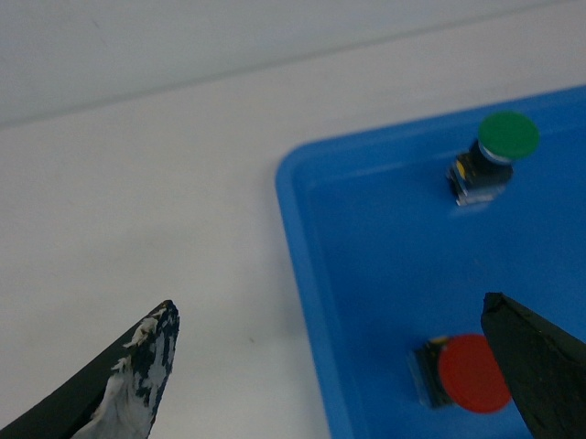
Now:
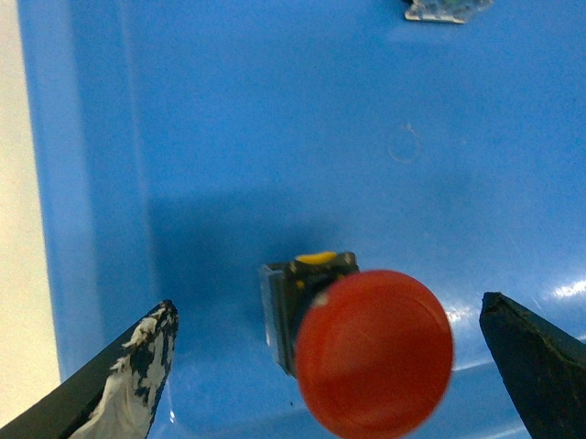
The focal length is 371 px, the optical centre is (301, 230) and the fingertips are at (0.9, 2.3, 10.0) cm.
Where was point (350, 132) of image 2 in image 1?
[441, 270]
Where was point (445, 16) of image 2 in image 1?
[481, 198]
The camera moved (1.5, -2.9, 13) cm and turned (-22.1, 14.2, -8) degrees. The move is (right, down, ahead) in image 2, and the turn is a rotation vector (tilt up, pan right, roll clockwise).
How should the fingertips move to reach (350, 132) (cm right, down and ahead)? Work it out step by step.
Match in image 1: (441, 270)
Lens distortion: small
Without the rotation = (441, 270) rotated by (22.1, -14.2, 8) degrees = (348, 138)
Disparity in y = 138 − 132 = 6 px, too small to triangulate
Depth by eye ≈ 16.0 cm
Right of the camera = (x − centre x) × depth / focal length = (350 − 301) × 16.0 / 371 = 2.1 cm
Down from the camera = (y − centre y) × depth / focal length = (132 − 230) × 16.0 / 371 = -4.2 cm
Offset = (right, down, depth) − fingertips = (2.1, -4.2, 16.0) − (0.9, 2.3, 10.0) = (1.2, -6.5, 6.0) cm
Between the fingers? no
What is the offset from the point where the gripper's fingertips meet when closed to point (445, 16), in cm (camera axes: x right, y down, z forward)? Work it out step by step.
Match in image 1: (481, 198)
Lens distortion: small
Without the rotation = (481, 198) rotated by (22.1, -14.2, 8) degrees = (402, 72)
Disparity in y = 72 − 16 = 56 px
Pixels from centre = 72 − 230 = -158 px
Depth = (focal length × move down − pixels from centre × move ahead) / disparity = (371 × (-2.9) − (-158) × 13) / 56 = (-1075.9 − (-2054)) / 56 = 978.1 / 56 = 17.5 cm
Right of the camera ≈ 6.9 cm
Down from the camera ≈ -10.3 cm
Offset = (right, down, depth) − fingertips = (6.9, -10.3, 17.5) − (0.9, 2.3, 10.0) = (6.0, -12.6, 7.5) cm
Between the fingers? no
